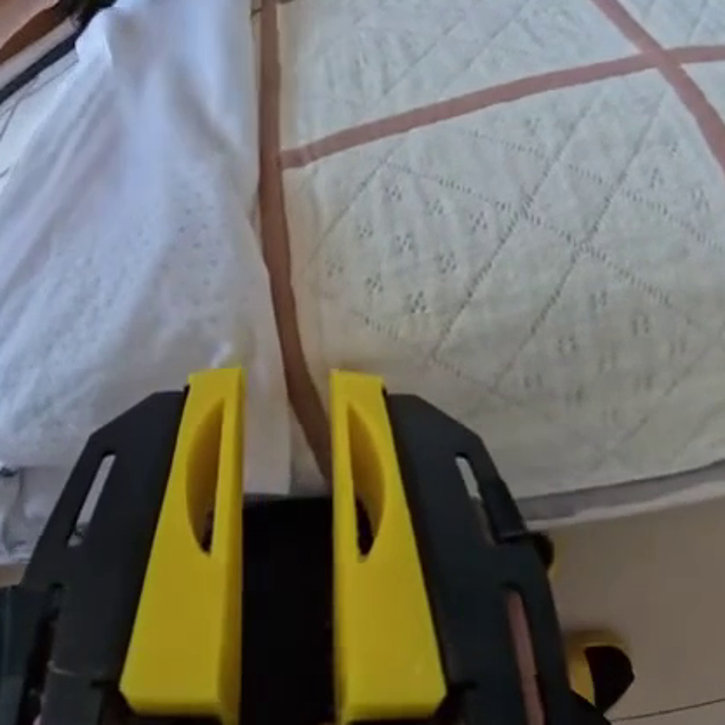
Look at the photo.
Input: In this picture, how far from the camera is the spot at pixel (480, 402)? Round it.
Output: about 19 centimeters
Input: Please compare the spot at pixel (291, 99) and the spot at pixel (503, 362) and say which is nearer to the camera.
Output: the spot at pixel (503, 362)
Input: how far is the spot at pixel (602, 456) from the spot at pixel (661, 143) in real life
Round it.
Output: about 13 centimeters
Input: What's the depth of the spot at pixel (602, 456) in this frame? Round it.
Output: about 20 centimeters
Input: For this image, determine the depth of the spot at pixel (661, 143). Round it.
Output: about 18 centimeters
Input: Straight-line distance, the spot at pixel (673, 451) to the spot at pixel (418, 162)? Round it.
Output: about 17 centimeters
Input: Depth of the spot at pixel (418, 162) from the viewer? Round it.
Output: about 20 centimeters
